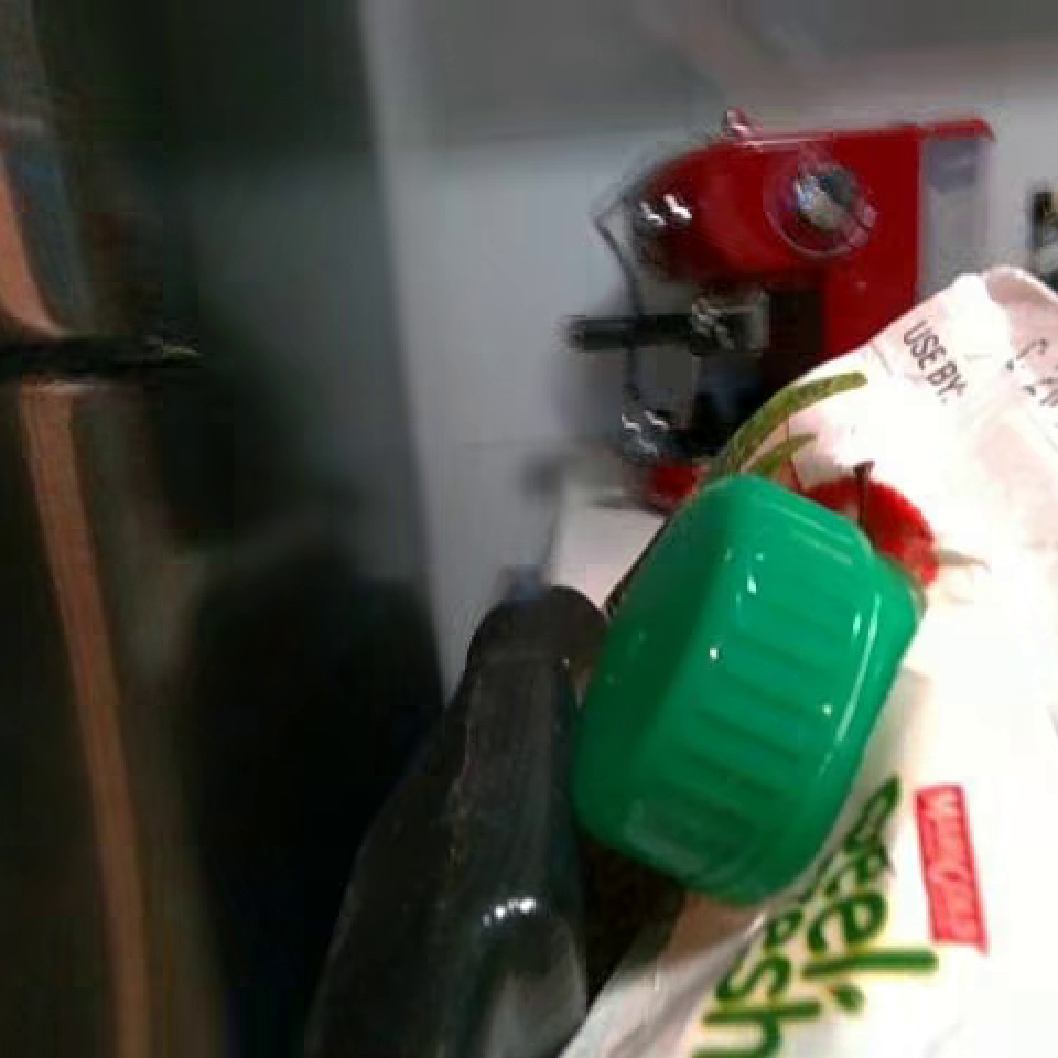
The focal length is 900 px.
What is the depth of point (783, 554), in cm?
6.4
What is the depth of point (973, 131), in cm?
63.7
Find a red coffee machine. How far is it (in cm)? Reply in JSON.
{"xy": [805, 219], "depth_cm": 61.9}
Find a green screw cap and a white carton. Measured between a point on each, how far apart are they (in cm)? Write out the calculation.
Green screw cap: pixel (741, 653), depth ≈ 6.1 cm
White carton: pixel (1028, 662), depth ≈ 6.5 cm
Difference in the image plane ≈ 2.2 cm
Depth difference = 6.5 - 6.1 = 0.4 cm
Straight-line distance = √(difference in the image plane² + depth difference²) = √(2.2² + 0.4²) = 2.2 cm
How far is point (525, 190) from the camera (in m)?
0.83
